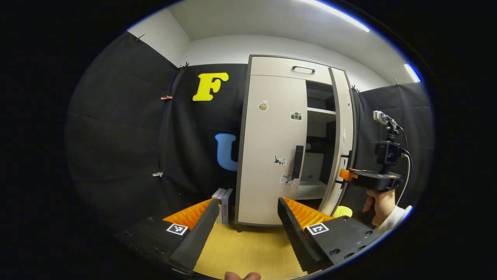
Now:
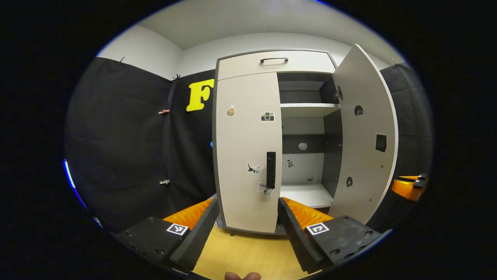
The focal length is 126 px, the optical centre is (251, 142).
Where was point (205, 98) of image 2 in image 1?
[215, 90]
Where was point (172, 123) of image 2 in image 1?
[173, 111]
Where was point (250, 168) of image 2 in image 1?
[276, 160]
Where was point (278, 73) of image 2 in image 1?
[306, 81]
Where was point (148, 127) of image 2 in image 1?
[148, 112]
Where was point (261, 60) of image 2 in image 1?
[293, 67]
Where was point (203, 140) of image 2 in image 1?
[206, 132]
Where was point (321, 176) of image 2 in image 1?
[320, 174]
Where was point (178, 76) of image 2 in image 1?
[186, 64]
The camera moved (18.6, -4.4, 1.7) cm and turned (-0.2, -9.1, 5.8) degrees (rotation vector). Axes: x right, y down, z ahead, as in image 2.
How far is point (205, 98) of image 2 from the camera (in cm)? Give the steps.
In image 1: (215, 90)
Lens distortion: too large to triangulate
Estimated depth ≈ 93.6 cm
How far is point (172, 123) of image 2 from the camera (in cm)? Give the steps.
In image 1: (173, 111)
Lens distortion: too large to triangulate
Estimated depth ≈ 100.4 cm
